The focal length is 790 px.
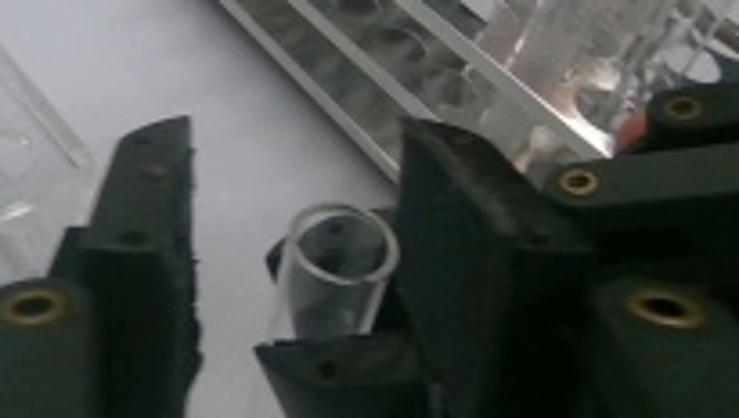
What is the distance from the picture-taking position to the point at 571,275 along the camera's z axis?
8.1 centimetres

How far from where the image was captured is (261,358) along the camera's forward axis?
0.093 meters

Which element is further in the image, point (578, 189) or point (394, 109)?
point (394, 109)

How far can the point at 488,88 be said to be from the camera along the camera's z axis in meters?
0.247

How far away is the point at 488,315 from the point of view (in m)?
0.082

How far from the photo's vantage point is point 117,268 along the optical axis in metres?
0.077

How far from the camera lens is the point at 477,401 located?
0.085 metres

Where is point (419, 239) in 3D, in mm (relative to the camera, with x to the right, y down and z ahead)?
(6, 4, 101)

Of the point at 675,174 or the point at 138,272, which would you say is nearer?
the point at 138,272

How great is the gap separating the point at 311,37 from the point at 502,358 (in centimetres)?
23.2

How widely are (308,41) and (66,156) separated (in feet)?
0.483

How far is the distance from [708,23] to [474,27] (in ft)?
0.275

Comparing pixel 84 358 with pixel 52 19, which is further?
pixel 52 19

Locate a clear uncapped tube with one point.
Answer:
[315,318]

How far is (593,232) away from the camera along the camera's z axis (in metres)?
0.125

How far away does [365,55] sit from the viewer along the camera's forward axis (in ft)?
0.885

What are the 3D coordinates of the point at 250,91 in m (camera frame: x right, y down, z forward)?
(-0.047, -0.046, 0.303)

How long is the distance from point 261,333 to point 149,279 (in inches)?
6.40
